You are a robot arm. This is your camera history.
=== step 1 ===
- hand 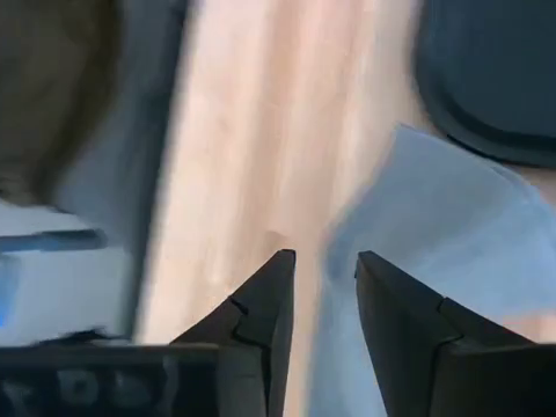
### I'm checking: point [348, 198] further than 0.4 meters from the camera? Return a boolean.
False

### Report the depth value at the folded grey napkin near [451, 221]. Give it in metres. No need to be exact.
0.22

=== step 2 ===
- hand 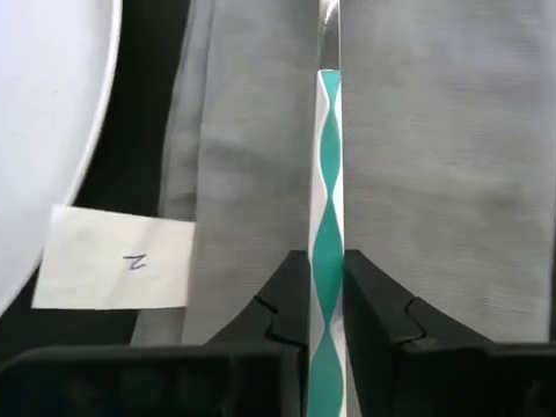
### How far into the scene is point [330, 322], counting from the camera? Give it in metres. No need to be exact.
0.10

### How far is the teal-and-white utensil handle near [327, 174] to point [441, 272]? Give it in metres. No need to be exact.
0.05

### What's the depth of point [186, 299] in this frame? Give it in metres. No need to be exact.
0.12

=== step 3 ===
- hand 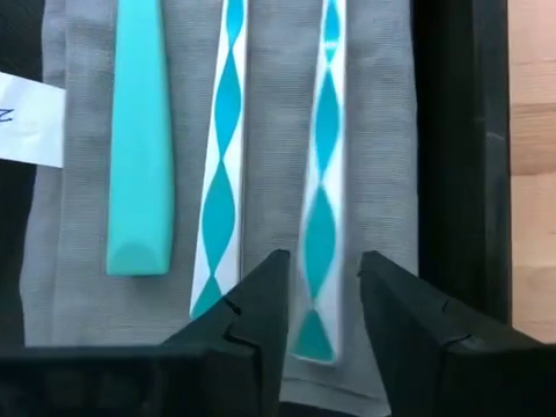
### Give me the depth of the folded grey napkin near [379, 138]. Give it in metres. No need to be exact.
0.12

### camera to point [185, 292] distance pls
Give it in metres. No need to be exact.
0.13

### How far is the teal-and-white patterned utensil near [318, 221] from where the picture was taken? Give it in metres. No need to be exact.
0.11

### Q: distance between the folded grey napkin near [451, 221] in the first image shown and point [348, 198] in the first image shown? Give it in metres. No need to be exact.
0.07

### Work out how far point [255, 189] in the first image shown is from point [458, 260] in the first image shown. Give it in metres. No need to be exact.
0.15

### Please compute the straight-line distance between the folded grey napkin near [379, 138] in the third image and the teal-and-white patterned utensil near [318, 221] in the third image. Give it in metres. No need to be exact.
0.03

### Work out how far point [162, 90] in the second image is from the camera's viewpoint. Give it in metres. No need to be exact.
0.12

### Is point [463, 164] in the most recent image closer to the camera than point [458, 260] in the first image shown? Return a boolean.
True

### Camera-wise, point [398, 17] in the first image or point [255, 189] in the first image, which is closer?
point [398, 17] in the first image

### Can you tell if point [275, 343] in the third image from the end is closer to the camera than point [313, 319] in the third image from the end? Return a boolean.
True

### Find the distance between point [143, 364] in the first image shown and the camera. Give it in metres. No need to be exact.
0.04

